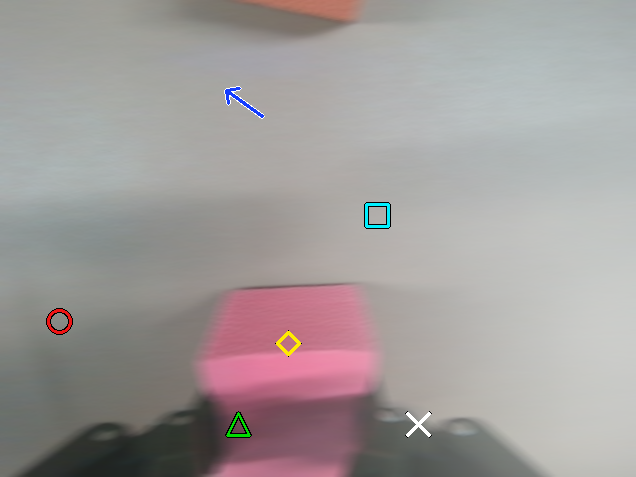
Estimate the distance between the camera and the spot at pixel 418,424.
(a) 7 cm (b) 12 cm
(b)
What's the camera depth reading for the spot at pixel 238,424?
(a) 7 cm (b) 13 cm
(b)
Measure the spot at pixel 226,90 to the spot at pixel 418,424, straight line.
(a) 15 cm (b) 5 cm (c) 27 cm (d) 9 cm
(a)
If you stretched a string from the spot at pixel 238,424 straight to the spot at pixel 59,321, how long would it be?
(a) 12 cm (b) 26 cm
(a)
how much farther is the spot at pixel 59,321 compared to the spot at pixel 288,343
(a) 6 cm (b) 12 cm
(a)
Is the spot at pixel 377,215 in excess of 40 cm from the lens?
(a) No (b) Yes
(a)
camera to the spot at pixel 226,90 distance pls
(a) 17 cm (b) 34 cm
(a)
